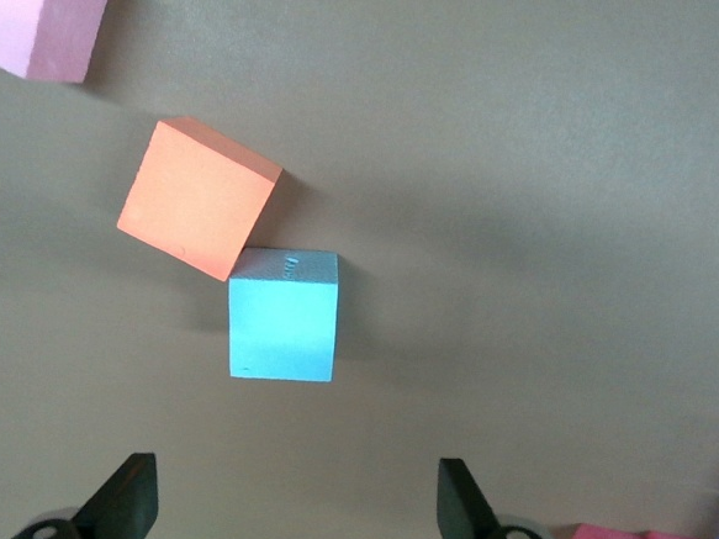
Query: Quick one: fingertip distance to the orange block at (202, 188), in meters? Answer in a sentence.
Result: The orange block at (202, 188) sits 0.147 m from the gripper's fingertips.
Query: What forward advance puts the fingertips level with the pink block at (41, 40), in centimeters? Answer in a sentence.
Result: Counting only the direction the gripper points, the pink block at (41, 40) is ahead of the jaw tips by 6.6 cm.
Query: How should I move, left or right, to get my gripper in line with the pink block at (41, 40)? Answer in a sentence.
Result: To line up with the pink block at (41, 40), the gripper must shift left.
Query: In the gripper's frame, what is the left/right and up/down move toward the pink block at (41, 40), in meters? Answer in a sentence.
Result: In the gripper's own frame, pointing the fingers straight at the pink block at (41, 40) calls for a shift of 0.120 m to the left and 0.176 m up.
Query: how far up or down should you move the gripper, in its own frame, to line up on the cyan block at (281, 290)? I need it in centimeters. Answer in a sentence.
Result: In gripper coordinates, the vertical correction needed to align with the cyan block at (281, 290) is 6.0 cm up.
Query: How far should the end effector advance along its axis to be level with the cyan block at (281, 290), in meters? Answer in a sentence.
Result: The fingertips would draw even with the cyan block at (281, 290) after a forward move of 0.100 m.
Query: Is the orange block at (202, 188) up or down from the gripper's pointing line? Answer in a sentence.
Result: For pointing at the orange block at (202, 188), the required vertical shift in the gripper frame is up.
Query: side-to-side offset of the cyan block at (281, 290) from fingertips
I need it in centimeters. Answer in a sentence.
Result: I need to move sideways to line up with the cyan block at (281, 290), and the move is 1.5 cm to the left.
